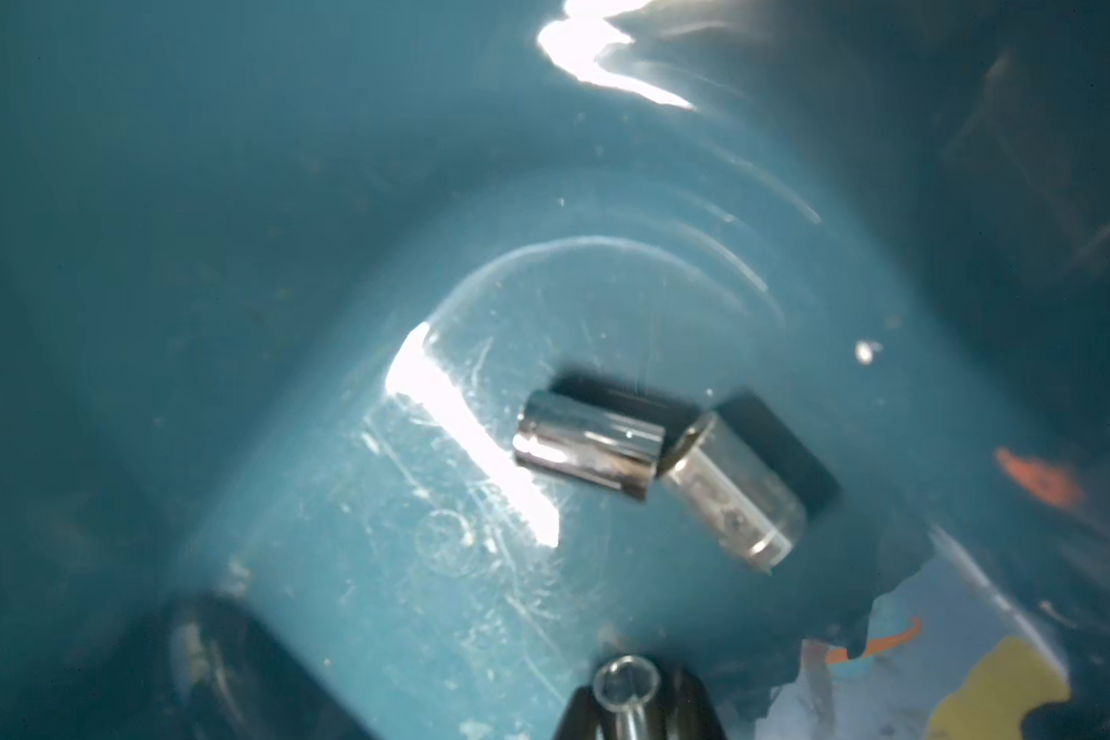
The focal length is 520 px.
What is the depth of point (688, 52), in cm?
6.6
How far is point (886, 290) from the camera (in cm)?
7.3
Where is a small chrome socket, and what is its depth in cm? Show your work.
Pixel: (631, 734)
Edges: (603, 733), (666, 726)
Size in the image = sqrt((666 - 603)**2 + (733 - 726)**2) = 63 px
Physical size ~ 1.1 cm
Depth = focal length * physical size / size in the image = 520 * 1.1 / 63 = 9.1 cm
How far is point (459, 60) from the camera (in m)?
0.066
